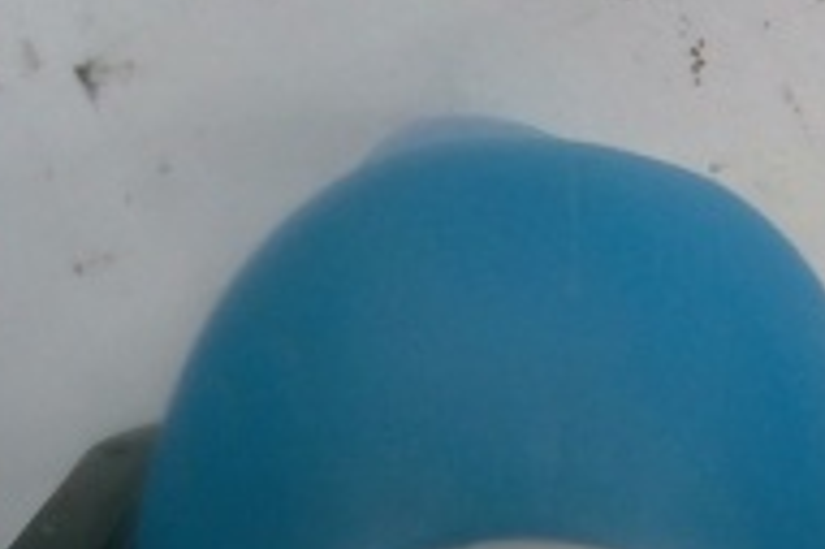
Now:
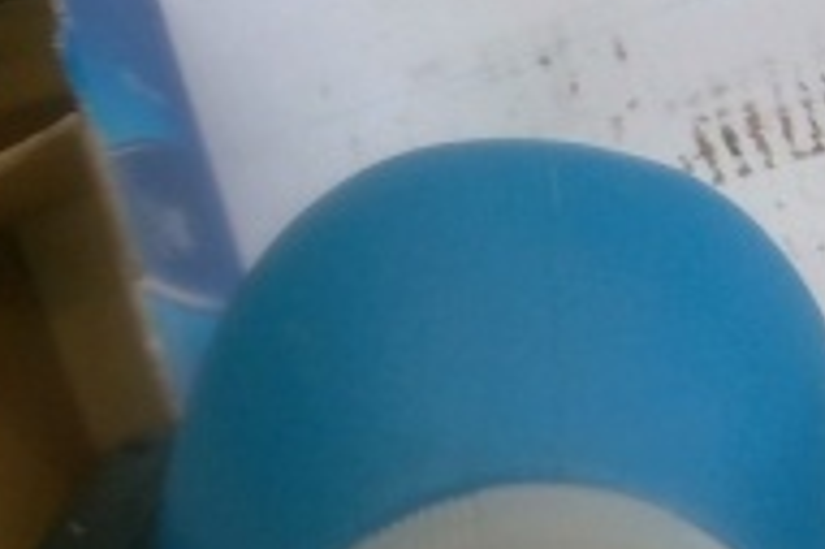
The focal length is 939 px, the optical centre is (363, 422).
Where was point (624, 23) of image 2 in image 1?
out of view
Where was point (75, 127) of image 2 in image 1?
out of view
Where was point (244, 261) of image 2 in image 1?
out of view
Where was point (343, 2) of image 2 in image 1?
out of view
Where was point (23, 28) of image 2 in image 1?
out of view
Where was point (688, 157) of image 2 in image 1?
out of view
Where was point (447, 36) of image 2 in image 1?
out of view
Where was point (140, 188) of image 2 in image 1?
out of view
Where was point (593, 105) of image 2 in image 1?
out of view
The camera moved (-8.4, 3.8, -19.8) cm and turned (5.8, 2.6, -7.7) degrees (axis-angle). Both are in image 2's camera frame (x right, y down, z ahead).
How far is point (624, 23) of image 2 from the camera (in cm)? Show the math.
Match in image 1: out of view, so can't triangulate
Estimated depth ≈ 39.3 cm
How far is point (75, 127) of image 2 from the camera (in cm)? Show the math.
Match in image 1: out of view, so can't triangulate
Estimated depth ≈ 25.4 cm
